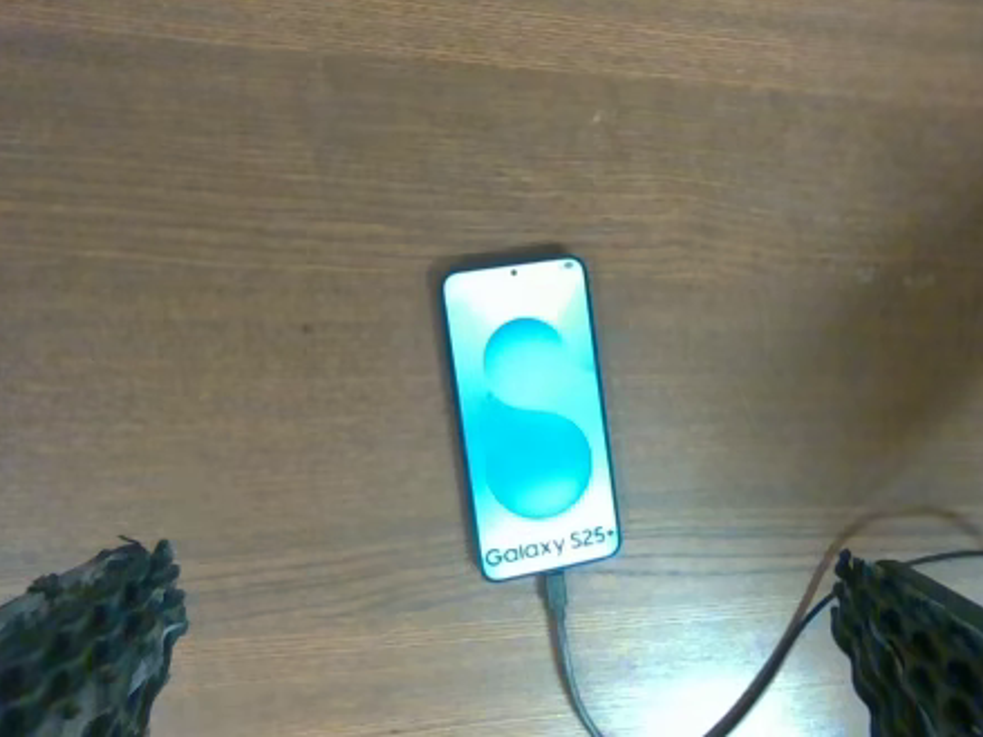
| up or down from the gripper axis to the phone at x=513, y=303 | Down. |
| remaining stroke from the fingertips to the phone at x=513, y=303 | 26cm. |
